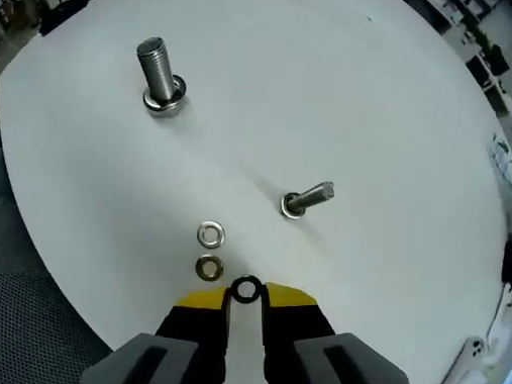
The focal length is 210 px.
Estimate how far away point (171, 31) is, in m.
0.189
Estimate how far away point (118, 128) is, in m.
0.159
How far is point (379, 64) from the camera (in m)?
0.212
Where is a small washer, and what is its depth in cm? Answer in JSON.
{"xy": [211, 224], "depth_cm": 14.9}
